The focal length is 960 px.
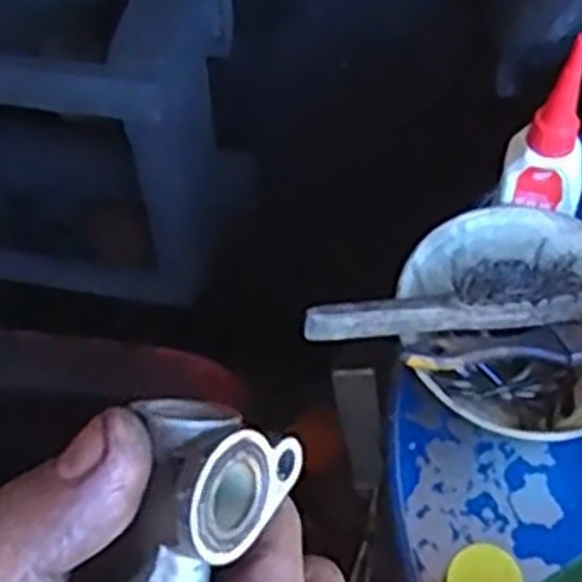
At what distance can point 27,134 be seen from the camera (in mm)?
861

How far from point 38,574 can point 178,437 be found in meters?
0.036

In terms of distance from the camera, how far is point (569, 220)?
0.604m

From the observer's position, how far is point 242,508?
0.695 feet

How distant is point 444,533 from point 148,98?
34.0cm

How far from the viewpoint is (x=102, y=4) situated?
0.703m

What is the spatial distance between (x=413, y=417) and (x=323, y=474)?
0.581m

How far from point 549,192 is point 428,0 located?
280mm

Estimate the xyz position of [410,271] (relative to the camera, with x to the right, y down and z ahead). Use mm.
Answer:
(72, -12, 578)

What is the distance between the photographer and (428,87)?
87.4 centimetres

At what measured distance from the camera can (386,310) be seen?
538mm

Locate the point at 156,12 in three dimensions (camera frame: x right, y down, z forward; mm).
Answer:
(-96, -198, 679)

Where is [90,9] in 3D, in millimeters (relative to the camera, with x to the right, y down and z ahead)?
(-147, -207, 706)

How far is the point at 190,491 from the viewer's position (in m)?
0.197

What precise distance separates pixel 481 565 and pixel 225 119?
19.84 inches

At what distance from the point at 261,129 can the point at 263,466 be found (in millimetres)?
696

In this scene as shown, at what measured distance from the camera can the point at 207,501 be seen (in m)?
0.199

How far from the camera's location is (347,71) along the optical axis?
0.848 metres
